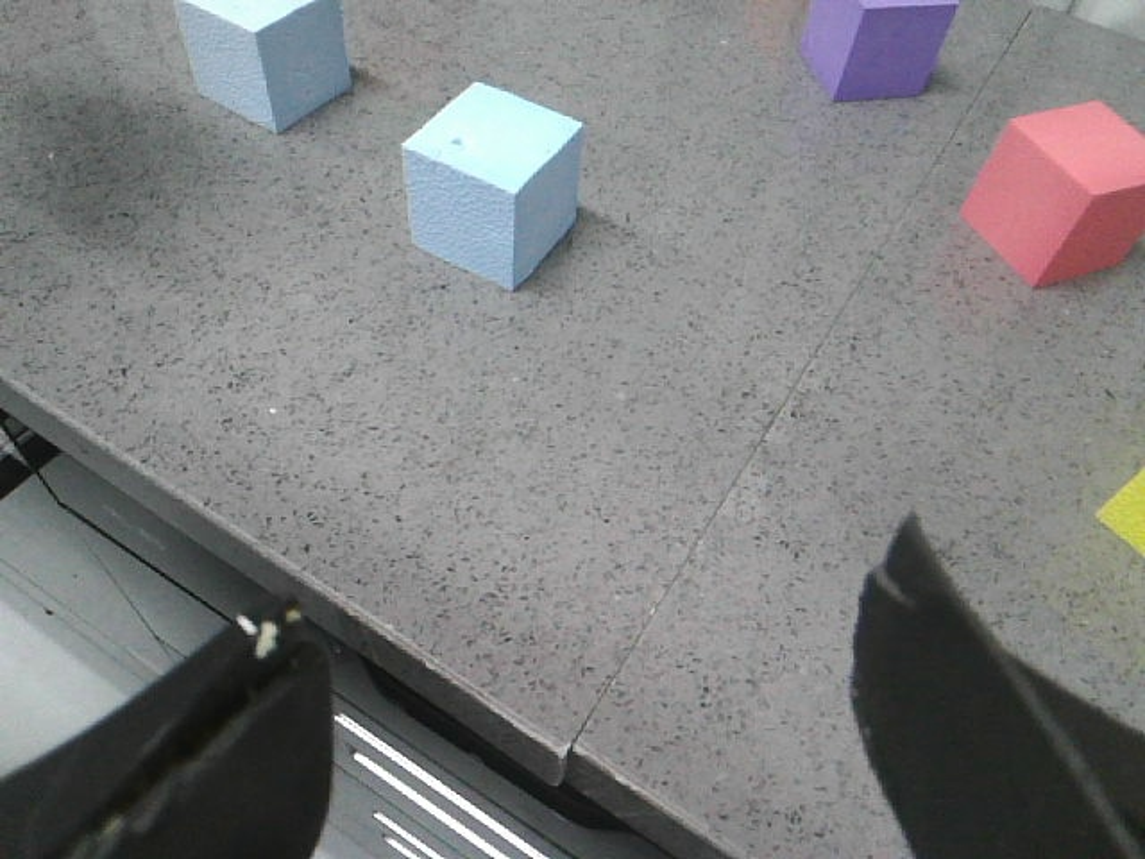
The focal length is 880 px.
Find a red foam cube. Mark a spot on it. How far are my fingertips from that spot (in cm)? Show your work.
Where the fingertips would meet: at (589, 650), depth ≈ 11.7 cm
Red foam cube: at (1056, 201), depth ≈ 42.5 cm
Ahead = object depth - fingertip depth = 42.5 - 11.7 = 30.8 cm
Right of the fingertips ≈ 23.1 cm
Down from the fingertips ≈ -13.1 cm
Total distance = √(ahead² + right² + down²) = √(30.8² + 23.1² + (-13.1)²) = 40.7 cm
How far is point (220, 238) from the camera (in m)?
0.430
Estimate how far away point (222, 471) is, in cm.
35.1
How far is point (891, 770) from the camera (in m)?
0.104
